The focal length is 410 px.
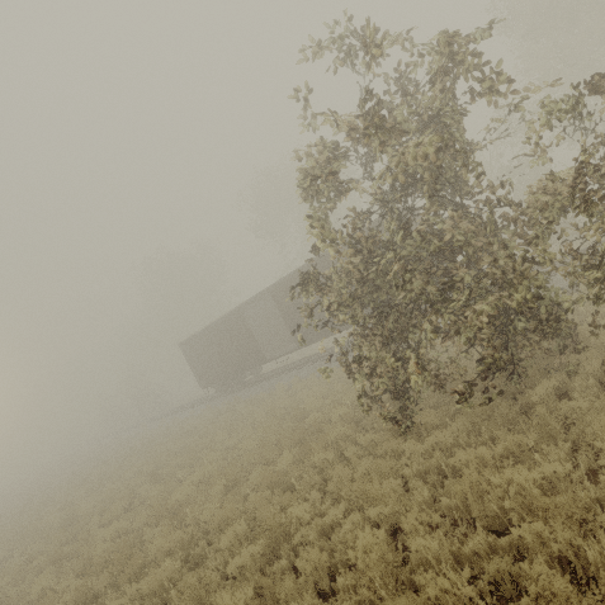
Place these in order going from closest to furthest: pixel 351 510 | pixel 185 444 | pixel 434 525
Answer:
pixel 434 525 → pixel 351 510 → pixel 185 444

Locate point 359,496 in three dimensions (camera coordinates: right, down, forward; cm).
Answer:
(99, 337, 689)

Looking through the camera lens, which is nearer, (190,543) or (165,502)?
(190,543)

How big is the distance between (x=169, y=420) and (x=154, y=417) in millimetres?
9104

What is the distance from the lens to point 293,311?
69.4 ft

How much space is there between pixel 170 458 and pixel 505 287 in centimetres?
1596

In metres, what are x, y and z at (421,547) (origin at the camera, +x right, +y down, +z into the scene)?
(1.44, 2.97, 4.76)

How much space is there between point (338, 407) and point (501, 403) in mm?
5273

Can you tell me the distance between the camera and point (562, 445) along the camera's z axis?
573 centimetres

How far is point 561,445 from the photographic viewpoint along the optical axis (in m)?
5.61

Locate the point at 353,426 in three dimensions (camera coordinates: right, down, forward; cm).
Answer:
(129, 317, 1017)

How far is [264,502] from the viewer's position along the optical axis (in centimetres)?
848

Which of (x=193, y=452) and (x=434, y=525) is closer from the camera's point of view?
(x=434, y=525)

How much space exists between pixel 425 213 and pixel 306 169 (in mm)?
2421

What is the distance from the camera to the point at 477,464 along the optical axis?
5.90 m

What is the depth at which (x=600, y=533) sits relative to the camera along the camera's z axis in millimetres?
3964

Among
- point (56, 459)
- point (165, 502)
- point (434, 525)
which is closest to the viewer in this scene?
point (434, 525)

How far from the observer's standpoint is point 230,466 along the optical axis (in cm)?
1186

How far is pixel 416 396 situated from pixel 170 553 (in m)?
6.16

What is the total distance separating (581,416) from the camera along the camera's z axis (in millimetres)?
6208

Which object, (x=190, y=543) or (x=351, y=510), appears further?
(x=190, y=543)
